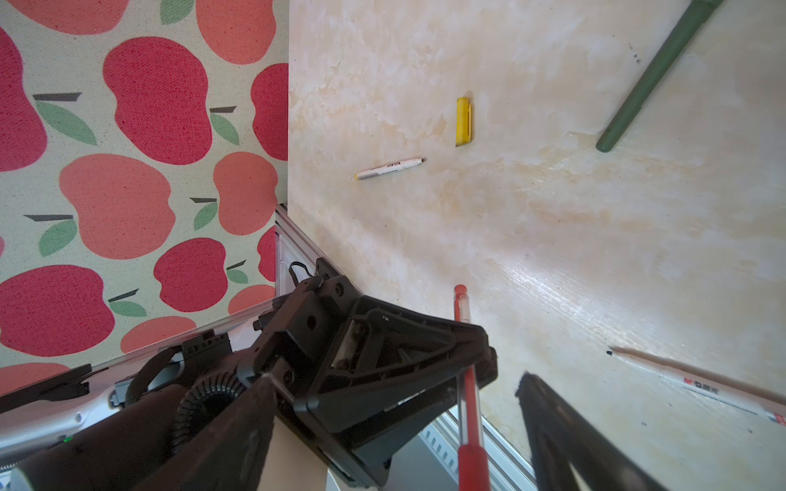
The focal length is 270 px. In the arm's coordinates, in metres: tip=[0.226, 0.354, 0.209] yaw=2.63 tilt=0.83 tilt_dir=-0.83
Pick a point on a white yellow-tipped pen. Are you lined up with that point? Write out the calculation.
White yellow-tipped pen: at (389, 168)
Spot straight below the gripper: (469, 337)
Offset right in the image ≈ -0.206 m
Offset up in the image ≈ 0.069 m
Image right, in the arm's axes = (cos(yaw), sin(yaw)) = (cos(2.63), sin(2.63)) = (-0.872, 0.490)
Image up, in the arm's axes = (-sin(yaw), cos(yaw)) = (-0.490, -0.872)
Move = offset right × image right + offset up × image up = -0.206 × (-0.872, 0.490) + 0.069 × (-0.490, -0.872) = (0.146, -0.161) m
Goal = tip + move = (0.226, 0.354) + (0.146, -0.161) = (0.372, 0.193) m
Length of the move = √(0.146² + (-0.161)²) = 0.217 m
Lined up (within 0.02 m)? 0.217 ≥ 0.02, so no
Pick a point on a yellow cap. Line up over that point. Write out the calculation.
Yellow cap: at (464, 121)
Spot straight below the gripper: (469, 337)
Offset right in the image ≈ -0.101 m
Offset up in the image ≈ 0.111 m
Image right, in the arm's axes = (cos(yaw), sin(yaw)) = (cos(2.63), sin(2.63)) = (-0.872, 0.490)
Image up, in the arm's axes = (-sin(yaw), cos(yaw)) = (-0.490, -0.872)
Move = offset right × image right + offset up × image up = -0.101 × (-0.872, 0.490) + 0.111 × (-0.490, -0.872) = (0.034, -0.146) m
Goal = tip + move = (0.226, 0.354) + (0.034, -0.146) = (0.260, 0.208) m
Length of the move = √(0.034² + (-0.146)²) = 0.150 m
Lined up before moving (within 0.02 m)? 0.150 ≥ 0.02, so no
